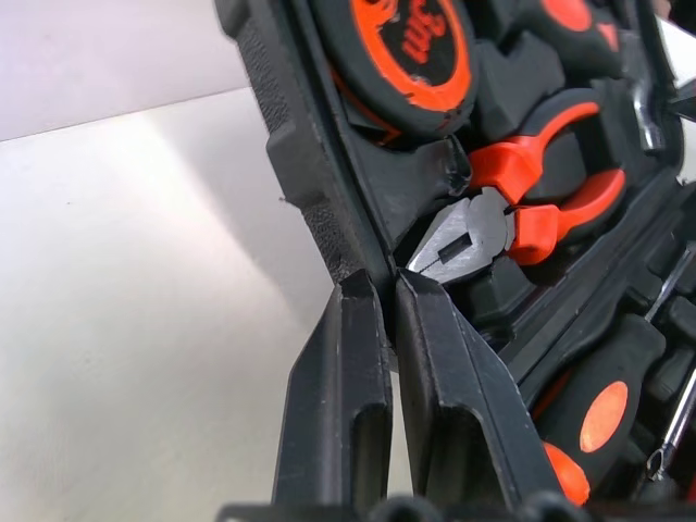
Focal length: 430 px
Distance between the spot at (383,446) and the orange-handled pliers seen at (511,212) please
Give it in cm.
around 8.9 cm
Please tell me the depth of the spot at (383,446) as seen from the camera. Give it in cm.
around 6.3 cm
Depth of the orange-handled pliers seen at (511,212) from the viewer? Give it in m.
around 0.129 m
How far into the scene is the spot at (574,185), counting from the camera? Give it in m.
around 0.155 m
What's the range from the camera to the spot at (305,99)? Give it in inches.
around 3.4 in
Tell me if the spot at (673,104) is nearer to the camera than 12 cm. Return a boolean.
false
